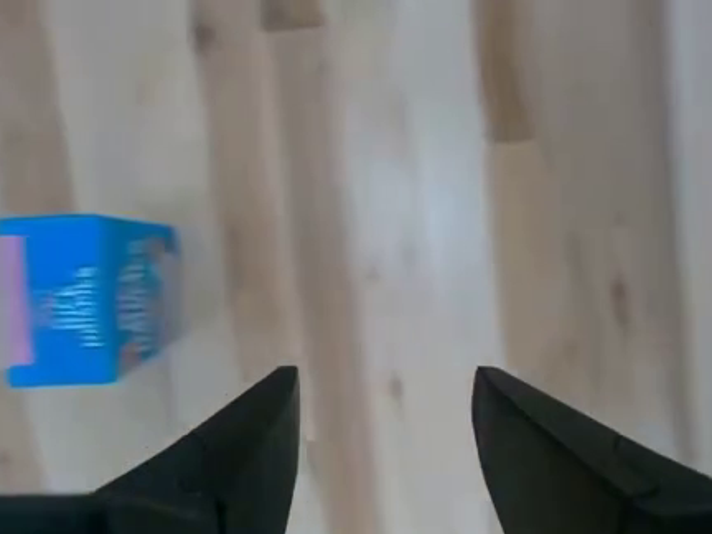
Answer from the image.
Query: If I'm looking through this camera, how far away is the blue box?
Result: ~220 mm
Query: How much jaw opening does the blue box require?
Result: ~71 mm
